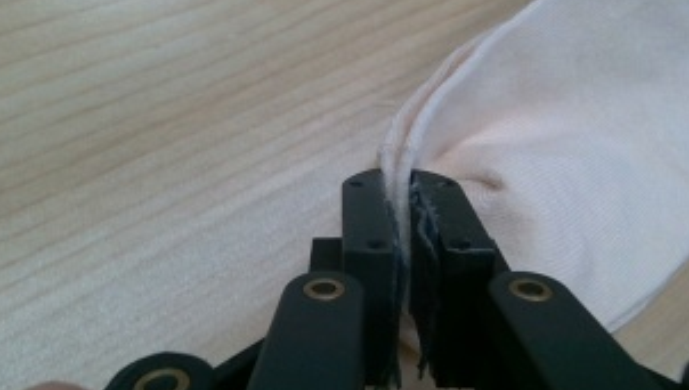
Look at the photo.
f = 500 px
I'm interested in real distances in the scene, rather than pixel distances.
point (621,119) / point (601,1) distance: 3cm.
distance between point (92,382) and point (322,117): 8cm.
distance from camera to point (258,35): 14cm.
